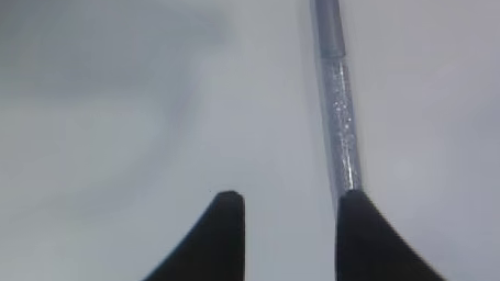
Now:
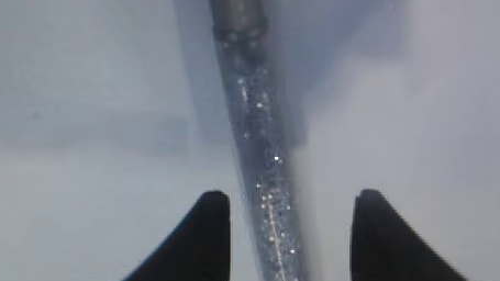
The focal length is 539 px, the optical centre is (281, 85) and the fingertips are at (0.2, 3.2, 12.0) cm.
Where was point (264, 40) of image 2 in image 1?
[344, 58]
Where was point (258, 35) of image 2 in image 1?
[342, 56]
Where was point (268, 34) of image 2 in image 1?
[346, 56]
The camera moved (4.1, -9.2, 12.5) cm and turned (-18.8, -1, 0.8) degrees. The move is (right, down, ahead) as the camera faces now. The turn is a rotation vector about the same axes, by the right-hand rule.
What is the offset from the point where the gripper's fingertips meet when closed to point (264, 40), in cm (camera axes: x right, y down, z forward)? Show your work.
Same point in image 1: (344, 58)
Lens distortion: small
With the camera's turn undone = (344, 58) rotated by (18.8, 1, -0.8) degrees = (357, -130)
Disparity in y = -130 - 40 = -170 px
Pixels from centre = -130 - 85 = -215 px
Depth = (focal length * move down - pixels from centre * move ahead) / disparity = (539 * (-9.2) - (-215) * 12.5) / (-170) = (-4958.8 - (-2687.5)) / (-170) = -2271.3 / (-170) = 13.4 cm
Right of the camera = (x - centre x) * depth / focal length = (264 - 281) * 13.4 / 539 = -0.4 cm
Down from the camera = (y - centre y) * depth / focal length = (40 - 85) * 13.4 / 539 = -1.1 cm
From the fingertips = (right, down, depth) - fingertips = (-0.4, -1.1, 13.4) - (0.2, 3.2, 12.0) = (-0.6, -4.3, 1.4) cm
Between the fingers? no
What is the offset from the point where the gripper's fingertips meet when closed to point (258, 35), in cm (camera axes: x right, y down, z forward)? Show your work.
Same point in image 1: (342, 56)
Lens distortion: small
With the camera's turn undone = (342, 56) rotated by (18.8, 1, -0.8) degrees = (355, -133)
Disparity in y = -133 - 35 = -168 px
Pixels from centre = -133 - 85 = -218 px
Depth = (focal length * move down - pixels from centre * move ahead) / disparity = (539 * (-9.2) - (-218) * 12.5) / (-168) = (-4958.8 - (-2725)) / (-168) = -2233.8 / (-168) = 13.3 cm
Right of the camera = (x - centre x) * depth / focal length = (258 - 281) * 13.3 / 539 = -0.6 cm
Down from the camera = (y - centre y) * depth / focal length = (35 - 85) * 13.3 / 539 = -1.2 cm
From the fingertips = (right, down, depth) - fingertips = (-0.6, -1.2, 13.3) - (0.2, 3.2, 12.0) = (-0.8, -4.4, 1.3) cm
Between the fingers? no
